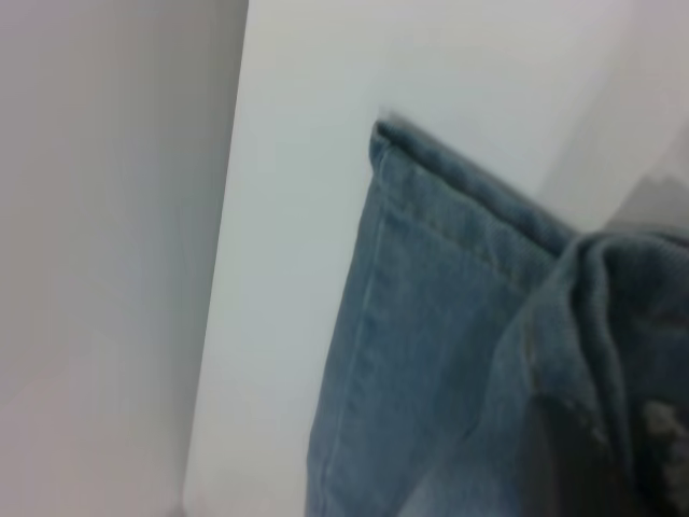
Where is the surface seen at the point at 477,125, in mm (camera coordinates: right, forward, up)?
(35, 166, 35)

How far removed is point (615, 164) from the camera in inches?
5.53

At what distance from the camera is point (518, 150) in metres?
0.159

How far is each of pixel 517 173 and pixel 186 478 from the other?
25.32 inches

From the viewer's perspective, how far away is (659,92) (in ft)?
0.412

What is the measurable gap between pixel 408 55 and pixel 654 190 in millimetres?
71

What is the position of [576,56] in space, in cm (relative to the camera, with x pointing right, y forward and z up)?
(4.9, 13.6, 4.3)

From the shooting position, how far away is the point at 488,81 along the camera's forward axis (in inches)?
6.18

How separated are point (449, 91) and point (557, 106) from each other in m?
0.031

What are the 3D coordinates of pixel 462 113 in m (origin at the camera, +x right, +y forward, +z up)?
(0.032, 0.168, 0.039)

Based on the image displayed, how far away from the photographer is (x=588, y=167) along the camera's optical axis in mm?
146

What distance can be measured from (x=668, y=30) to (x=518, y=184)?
0.053 m

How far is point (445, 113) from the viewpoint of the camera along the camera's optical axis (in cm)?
17.2

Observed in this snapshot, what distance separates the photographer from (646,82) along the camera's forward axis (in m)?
0.127

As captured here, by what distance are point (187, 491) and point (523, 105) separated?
27.28 inches

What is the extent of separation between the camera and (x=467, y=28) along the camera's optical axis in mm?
154

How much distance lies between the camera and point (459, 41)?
0.158 m

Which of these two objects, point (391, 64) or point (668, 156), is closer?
point (668, 156)
